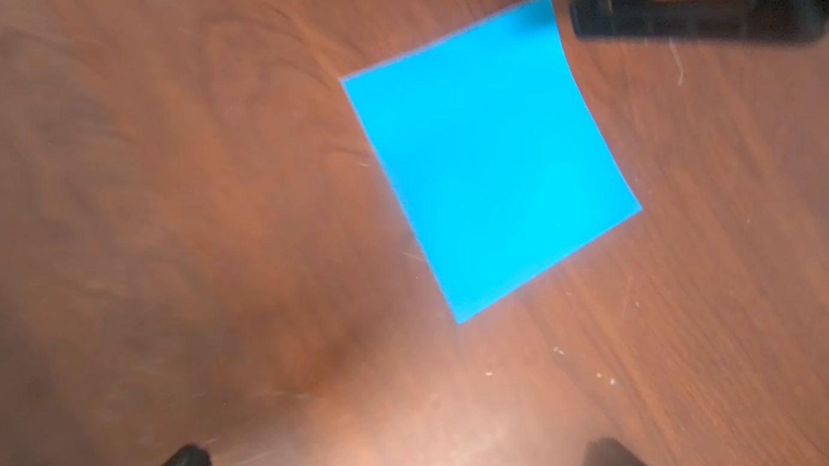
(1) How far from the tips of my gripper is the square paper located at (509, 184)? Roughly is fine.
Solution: 13 cm in a straight line.
